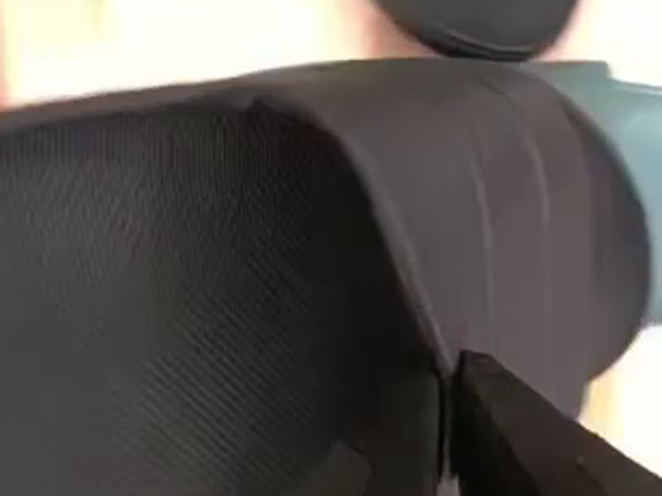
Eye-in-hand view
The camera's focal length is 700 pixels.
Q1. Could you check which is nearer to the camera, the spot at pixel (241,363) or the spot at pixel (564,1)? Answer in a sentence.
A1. Of the spot at pixel (241,363) and the spot at pixel (564,1), the camera is closer to the spot at pixel (241,363).

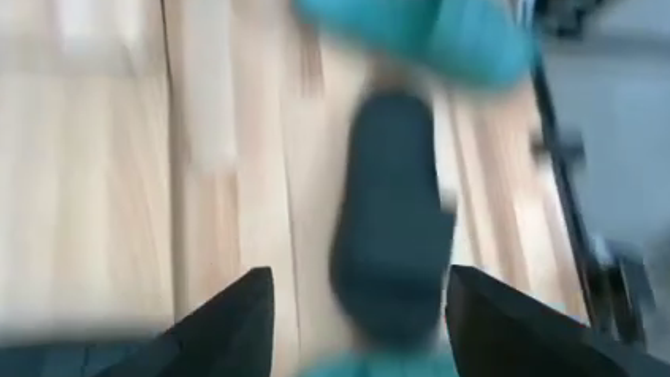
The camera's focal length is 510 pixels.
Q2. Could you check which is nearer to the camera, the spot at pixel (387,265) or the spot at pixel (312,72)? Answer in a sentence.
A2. Of the spot at pixel (387,265) and the spot at pixel (312,72), the camera is closer to the spot at pixel (387,265).

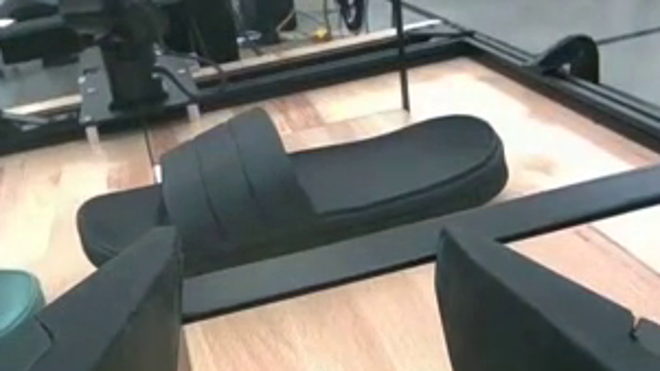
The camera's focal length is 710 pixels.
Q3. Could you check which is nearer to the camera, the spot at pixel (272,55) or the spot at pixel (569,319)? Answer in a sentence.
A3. Of the spot at pixel (272,55) and the spot at pixel (569,319), the camera is closer to the spot at pixel (569,319).

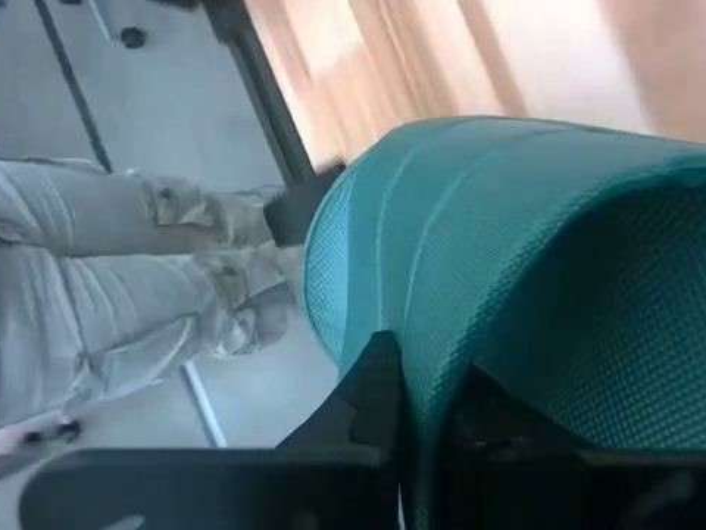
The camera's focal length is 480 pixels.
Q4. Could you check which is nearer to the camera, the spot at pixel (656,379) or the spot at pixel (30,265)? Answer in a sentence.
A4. Of the spot at pixel (656,379) and the spot at pixel (30,265), the camera is closer to the spot at pixel (656,379).

